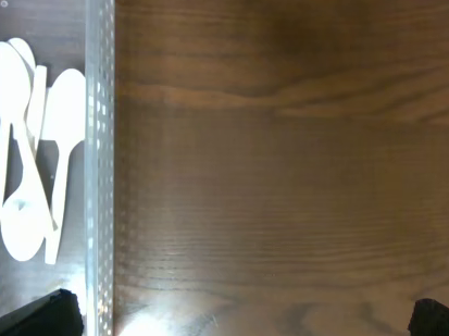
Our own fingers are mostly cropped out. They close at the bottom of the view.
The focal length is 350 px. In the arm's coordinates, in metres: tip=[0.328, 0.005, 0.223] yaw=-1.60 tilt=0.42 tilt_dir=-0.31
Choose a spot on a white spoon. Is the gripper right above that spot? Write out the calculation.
White spoon: at (65, 107)
Where the gripper would land: (211, 223)
Error right in the picture ≈ -0.126 m
Error up in the picture ≈ 0.101 m
Picture right, in the arm's axes = (cos(yaw), sin(yaw)) = (cos(-1.60), sin(-1.60)) = (-0.029, -1.000)
Picture up, in the arm's axes = (-sin(yaw), cos(yaw)) = (1.000, -0.029)
Move = error right × picture right + error up × picture up = -0.126 × (-0.029, -1.000) + 0.101 × (1.000, -0.029) = (0.105, 0.123) m
New position = tip + move = (0.328, 0.005) + (0.105, 0.123) = (0.433, 0.128) m
Length of the move = √(0.105² + 0.123²) = 0.162 m
Lined up (within 0.02 m)? 0.162 ≥ 0.02, so no
